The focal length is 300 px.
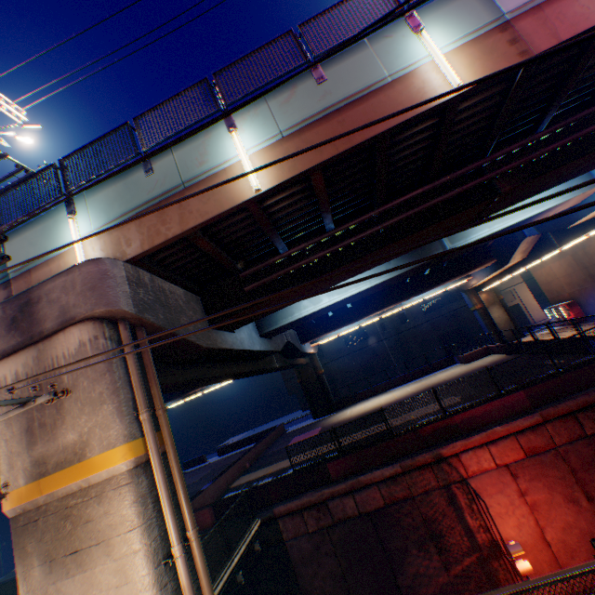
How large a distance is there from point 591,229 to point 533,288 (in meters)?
37.0

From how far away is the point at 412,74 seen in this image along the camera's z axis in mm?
6945

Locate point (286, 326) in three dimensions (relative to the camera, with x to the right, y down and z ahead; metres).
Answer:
(-0.59, 1.62, 16.44)

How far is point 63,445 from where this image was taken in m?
6.17

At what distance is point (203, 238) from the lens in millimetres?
7996

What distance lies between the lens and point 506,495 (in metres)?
12.0

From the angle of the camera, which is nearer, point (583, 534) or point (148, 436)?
point (148, 436)

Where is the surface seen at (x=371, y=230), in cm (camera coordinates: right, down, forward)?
(239, -218, 962)

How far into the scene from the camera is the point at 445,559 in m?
12.0

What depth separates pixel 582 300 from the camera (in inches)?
1038

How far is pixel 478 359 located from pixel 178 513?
30932 mm

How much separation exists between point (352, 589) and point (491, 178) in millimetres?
16620

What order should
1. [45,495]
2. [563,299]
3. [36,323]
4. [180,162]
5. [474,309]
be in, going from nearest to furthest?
[45,495]
[36,323]
[180,162]
[563,299]
[474,309]

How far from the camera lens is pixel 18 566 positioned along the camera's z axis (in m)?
5.99

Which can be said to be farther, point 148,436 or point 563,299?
point 563,299

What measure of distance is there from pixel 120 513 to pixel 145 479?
64 cm

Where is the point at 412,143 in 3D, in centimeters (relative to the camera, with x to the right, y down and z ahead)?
(309, -414, 800)

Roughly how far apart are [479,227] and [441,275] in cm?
1123

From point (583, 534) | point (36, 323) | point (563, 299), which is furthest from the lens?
point (563, 299)

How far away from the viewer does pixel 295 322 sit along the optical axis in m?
16.1

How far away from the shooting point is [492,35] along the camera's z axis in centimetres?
672

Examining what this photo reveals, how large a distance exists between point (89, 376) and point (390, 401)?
83.4ft

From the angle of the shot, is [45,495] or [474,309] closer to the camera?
[45,495]
